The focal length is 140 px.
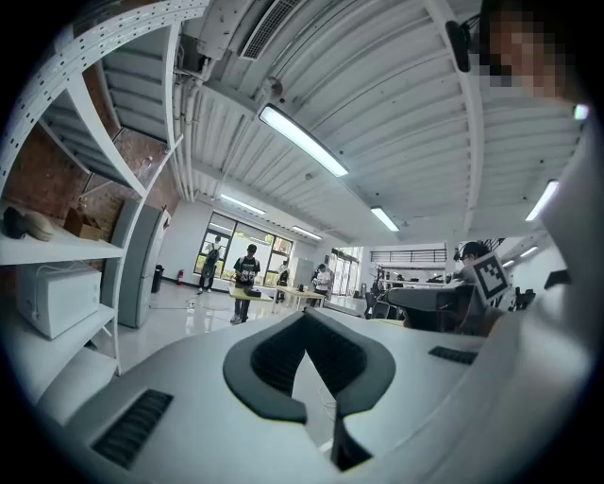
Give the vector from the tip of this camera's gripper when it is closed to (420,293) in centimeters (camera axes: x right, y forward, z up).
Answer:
(14.7, 3.9, -1.7)

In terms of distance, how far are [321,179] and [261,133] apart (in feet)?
4.018

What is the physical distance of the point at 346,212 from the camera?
3.374 meters

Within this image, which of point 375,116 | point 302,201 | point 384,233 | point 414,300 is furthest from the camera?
point 384,233

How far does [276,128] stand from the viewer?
1.167 m

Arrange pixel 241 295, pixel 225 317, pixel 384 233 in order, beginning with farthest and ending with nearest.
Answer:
pixel 384 233, pixel 225 317, pixel 241 295

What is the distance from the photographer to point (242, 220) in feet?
16.172

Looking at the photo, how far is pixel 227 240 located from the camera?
4618mm

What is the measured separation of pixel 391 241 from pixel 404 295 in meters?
4.803

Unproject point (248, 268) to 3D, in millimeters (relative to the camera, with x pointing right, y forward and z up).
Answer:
(-972, 2476, -532)

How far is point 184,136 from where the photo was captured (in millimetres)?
1471

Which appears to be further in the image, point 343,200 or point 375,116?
point 343,200

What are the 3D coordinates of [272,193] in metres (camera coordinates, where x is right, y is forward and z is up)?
(-0.702, 3.225, 1.091)

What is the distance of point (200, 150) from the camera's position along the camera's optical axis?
204.9 cm

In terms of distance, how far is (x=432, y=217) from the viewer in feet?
8.322

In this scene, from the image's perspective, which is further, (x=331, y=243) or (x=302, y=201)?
(x=331, y=243)

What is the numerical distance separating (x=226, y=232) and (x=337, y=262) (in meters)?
4.396

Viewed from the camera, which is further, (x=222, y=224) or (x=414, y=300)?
(x=222, y=224)

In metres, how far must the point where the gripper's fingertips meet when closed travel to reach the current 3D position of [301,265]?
5.644

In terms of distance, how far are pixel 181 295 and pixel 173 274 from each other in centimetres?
118.1

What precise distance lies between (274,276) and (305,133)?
4.999 m

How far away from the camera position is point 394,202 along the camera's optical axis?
8.147 ft

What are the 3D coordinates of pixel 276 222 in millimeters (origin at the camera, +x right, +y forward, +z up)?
(-944, 5273, 642)

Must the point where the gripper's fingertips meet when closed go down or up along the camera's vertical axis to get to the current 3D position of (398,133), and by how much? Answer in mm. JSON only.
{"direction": "up", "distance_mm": 1279}

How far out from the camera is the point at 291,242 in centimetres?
592.1

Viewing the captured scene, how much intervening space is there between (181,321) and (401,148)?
3908 mm

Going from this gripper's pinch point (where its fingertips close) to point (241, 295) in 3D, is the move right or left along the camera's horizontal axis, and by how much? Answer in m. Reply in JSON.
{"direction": "left", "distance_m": 0.836}
